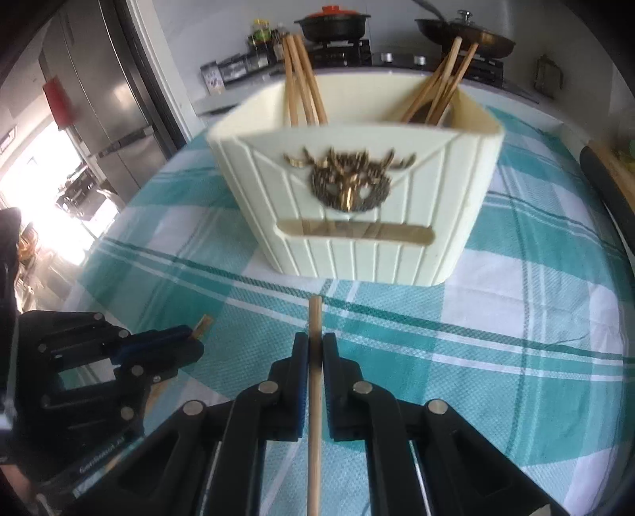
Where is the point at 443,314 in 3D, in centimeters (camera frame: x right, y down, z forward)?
(9.4, 2.9, 15.8)

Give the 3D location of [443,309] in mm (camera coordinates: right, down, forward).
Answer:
(95, 25, 160)

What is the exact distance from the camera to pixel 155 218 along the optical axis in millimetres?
298

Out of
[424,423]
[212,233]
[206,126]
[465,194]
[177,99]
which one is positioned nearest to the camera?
[424,423]

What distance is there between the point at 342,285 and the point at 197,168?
13.25 inches

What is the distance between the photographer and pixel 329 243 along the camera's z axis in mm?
152

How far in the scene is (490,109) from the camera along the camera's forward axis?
32.4 centimetres

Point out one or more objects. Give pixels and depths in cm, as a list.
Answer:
- cream ribbed plastic holder (356, 239): 14.5 cm
- checked worktop (516, 318): 13.9 cm

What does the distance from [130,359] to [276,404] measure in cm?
9.3

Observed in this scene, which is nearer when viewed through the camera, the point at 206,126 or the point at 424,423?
the point at 424,423

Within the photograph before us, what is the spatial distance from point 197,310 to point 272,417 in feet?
0.523

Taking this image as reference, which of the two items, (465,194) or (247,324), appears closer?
(465,194)

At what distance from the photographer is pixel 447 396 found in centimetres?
12.7

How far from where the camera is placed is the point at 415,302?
16.7 centimetres

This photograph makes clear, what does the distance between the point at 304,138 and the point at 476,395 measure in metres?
0.180

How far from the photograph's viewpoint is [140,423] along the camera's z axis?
2.92 inches

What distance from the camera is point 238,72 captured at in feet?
1.862

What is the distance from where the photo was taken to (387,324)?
0.163 metres
